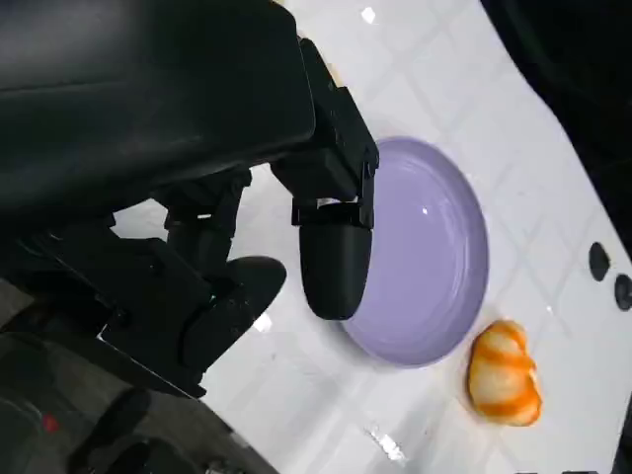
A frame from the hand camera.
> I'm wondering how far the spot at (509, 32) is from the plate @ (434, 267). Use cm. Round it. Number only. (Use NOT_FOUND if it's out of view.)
60
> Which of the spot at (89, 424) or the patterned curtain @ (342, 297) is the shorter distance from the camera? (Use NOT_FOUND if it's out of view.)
NOT_FOUND
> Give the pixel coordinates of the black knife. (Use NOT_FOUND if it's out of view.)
NOT_FOUND
